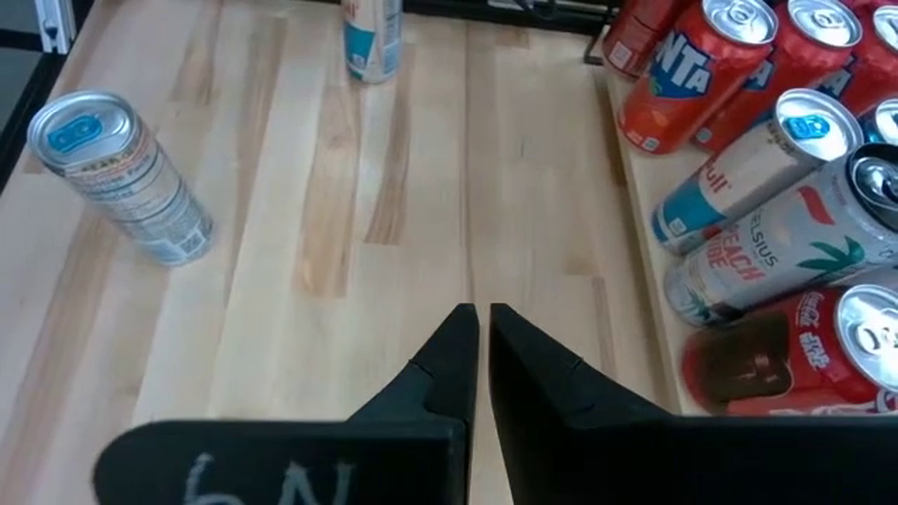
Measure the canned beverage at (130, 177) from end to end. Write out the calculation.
Physical size ≈ 13.3 cm
Endpoints: (54, 101), (204, 251)
Apparent size = √((204 − 54)² + (251 − 101)²) = 212 px
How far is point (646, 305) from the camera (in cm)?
39.3
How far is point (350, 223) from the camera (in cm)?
38.8
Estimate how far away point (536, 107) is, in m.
0.470
